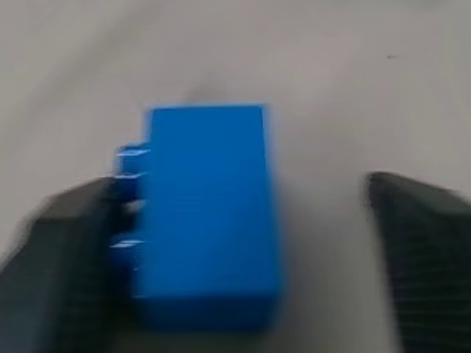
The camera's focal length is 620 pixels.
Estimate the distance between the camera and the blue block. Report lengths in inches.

3.5

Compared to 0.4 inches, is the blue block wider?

yes

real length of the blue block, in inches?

1.4

